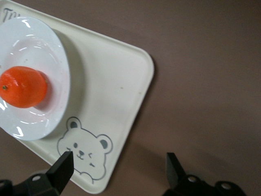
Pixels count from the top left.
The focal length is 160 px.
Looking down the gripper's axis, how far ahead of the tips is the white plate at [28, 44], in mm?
166 mm.
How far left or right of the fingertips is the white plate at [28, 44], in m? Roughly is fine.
Left by 0.19 m.
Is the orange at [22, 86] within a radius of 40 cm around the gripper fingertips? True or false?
True.
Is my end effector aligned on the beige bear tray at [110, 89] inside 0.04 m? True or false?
False.
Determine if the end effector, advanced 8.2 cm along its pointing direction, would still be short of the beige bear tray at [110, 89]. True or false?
True.
